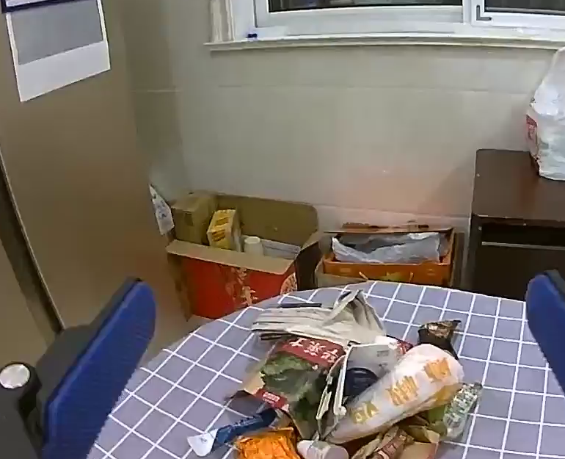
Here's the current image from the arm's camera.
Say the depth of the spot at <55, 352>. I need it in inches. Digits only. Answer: 3.3
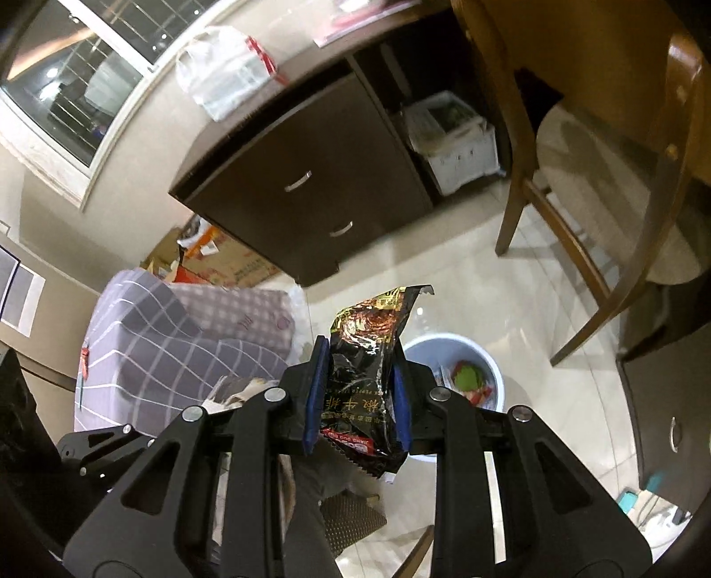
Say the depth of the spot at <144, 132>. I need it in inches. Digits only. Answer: 28.8
